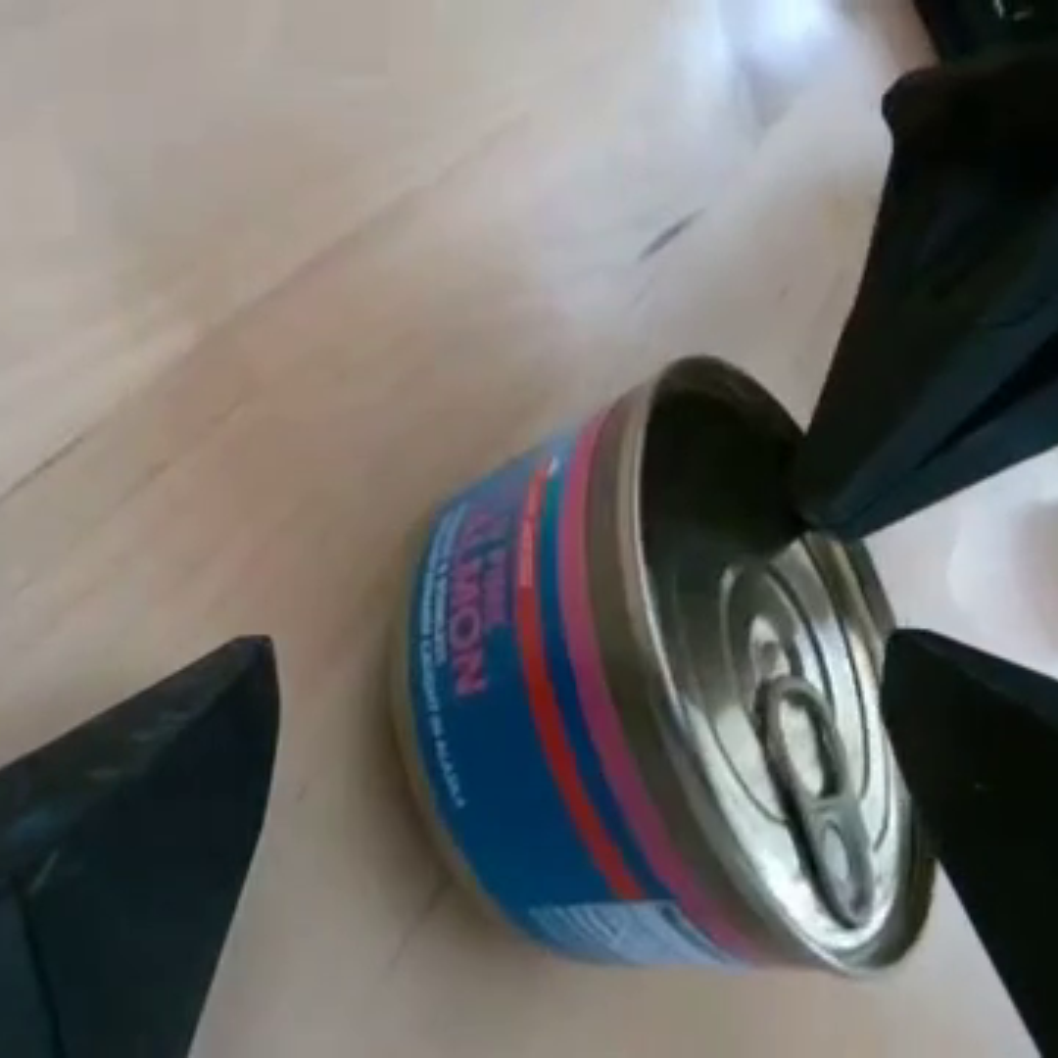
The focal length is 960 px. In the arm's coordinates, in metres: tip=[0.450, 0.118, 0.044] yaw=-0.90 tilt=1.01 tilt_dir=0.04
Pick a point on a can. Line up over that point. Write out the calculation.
Can: at (648, 753)
Going straight down, the gripper lands at: (343, 739)
Error right in the image ≈ 0.012 m
Error up in the image ≈ -0.006 m
Image right, in the arm's axes = (cos(yaw), sin(yaw)) = (cos(-0.90), sin(-0.90)) = (0.622, -0.783)
Image up, in the arm's axes = (-sin(yaw), cos(yaw)) = (0.783, 0.622)
Move = error right · image right + error up · image up = 0.012 · (0.622, -0.783) + (-0.006) · (0.783, 0.622) = (0.003, -0.013) m
Target = tip + move = (0.450, 0.118) + (0.003, -0.013) = (0.453, 0.105) m
Distance to move = √(0.003² + (-0.013)²) = 0.013 m
Lined up before the move (within 0.02 m)? 0.013 < 0.02, so yes
